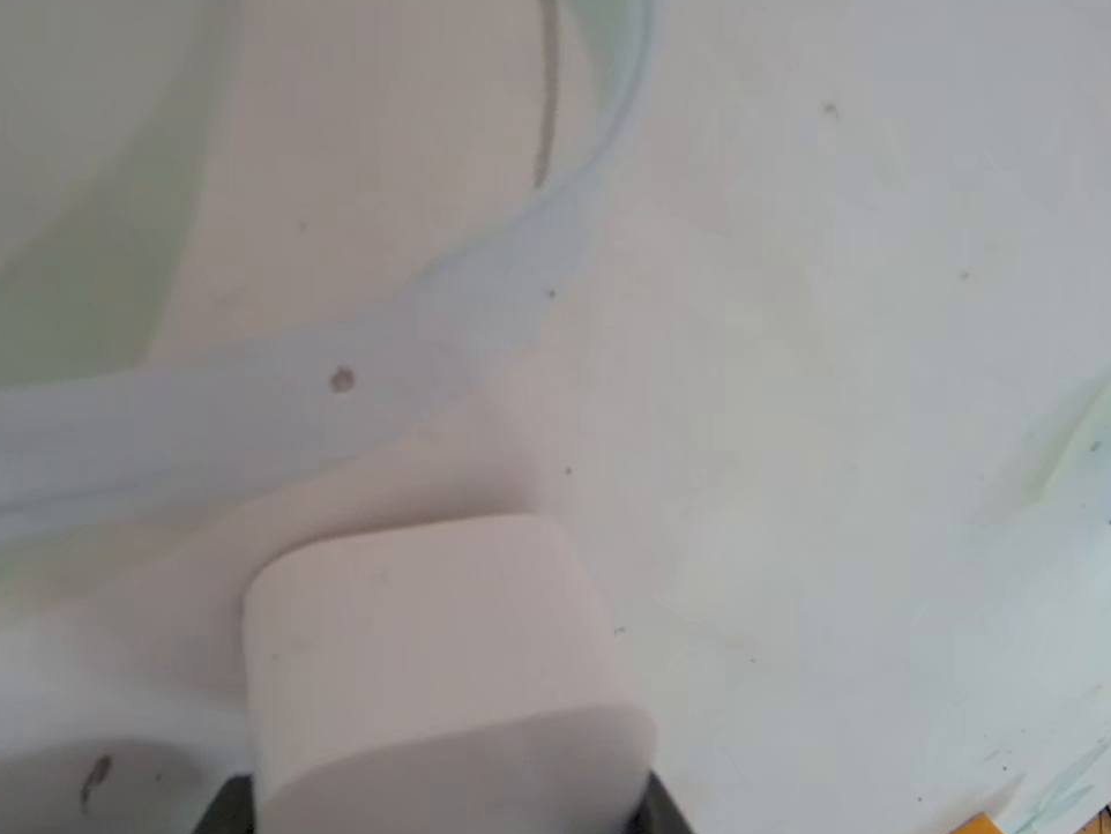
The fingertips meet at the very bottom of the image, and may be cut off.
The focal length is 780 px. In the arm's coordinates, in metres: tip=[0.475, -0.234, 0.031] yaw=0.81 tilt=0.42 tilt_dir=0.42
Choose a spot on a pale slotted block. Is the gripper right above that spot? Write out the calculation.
Pale slotted block: at (427, 660)
Spot straight below the gripper: (443, 822)
Error right in the picture ≈ -0.001 m
Error up in the picture ≈ 0.033 m
Picture right, in the arm's axes = (cos(yaw), sin(yaw)) = (cos(0.81), sin(0.81)) = (0.689, 0.724)
Picture up, in the arm's axes = (-sin(yaw), cos(yaw)) = (-0.724, 0.689)
Move = error right · picture right + error up · picture up = -0.001 · (0.689, 0.724) + 0.033 · (-0.724, 0.689) = (-0.025, 0.022) m
Goal = tip + move = (0.475, -0.234) + (-0.025, 0.022) = (0.450, -0.212) m
Distance to move = √((-0.025)² + 0.022²) = 0.033 m
Lined up (within 0.02 m)? 0.033 ≥ 0.02, so no
